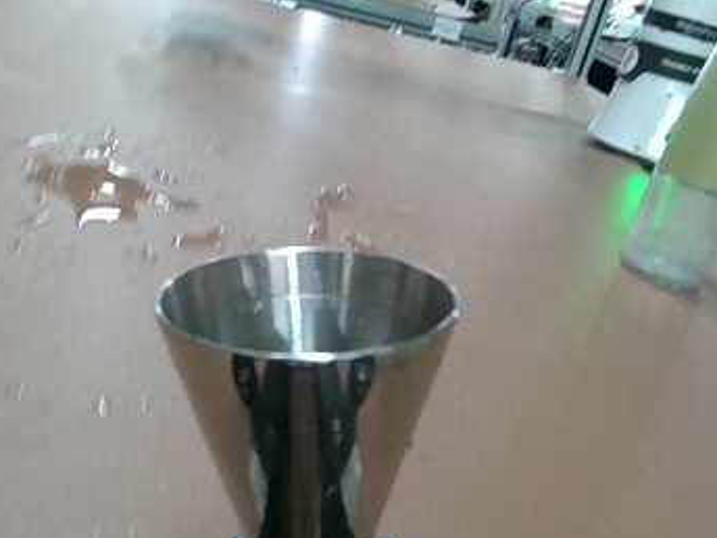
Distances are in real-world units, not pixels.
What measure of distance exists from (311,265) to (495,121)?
3.281 ft

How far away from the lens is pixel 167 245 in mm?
499

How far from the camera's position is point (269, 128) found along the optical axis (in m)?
0.794

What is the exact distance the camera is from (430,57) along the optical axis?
1476 mm

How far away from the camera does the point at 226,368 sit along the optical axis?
108 millimetres

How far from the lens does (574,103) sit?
1441 millimetres

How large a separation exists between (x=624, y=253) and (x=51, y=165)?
461 millimetres

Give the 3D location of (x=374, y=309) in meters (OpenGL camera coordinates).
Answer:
(0.003, -0.007, -0.143)

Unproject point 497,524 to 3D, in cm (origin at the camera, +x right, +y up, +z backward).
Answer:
(5.8, -10.7, -33.2)

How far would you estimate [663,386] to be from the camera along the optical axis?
0.489 meters

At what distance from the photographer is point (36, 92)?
712 mm

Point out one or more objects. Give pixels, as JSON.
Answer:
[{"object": "jigger", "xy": [309, 353]}]

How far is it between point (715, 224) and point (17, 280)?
1.689 ft

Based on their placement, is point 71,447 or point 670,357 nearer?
point 71,447

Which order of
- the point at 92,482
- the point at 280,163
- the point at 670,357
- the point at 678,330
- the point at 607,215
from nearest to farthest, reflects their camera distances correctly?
the point at 92,482, the point at 670,357, the point at 678,330, the point at 280,163, the point at 607,215

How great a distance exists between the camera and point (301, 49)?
123.8cm

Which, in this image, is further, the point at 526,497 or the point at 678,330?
the point at 678,330

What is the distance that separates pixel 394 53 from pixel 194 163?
2.800 feet
